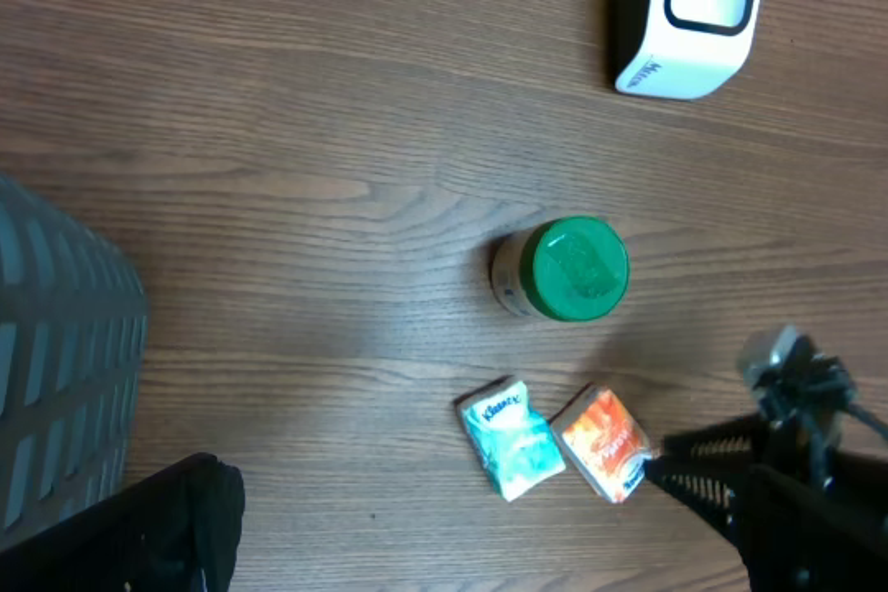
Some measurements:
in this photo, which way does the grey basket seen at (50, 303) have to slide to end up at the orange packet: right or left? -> Right.
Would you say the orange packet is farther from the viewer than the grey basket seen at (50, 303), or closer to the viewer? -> Farther.
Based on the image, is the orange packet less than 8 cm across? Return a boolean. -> True
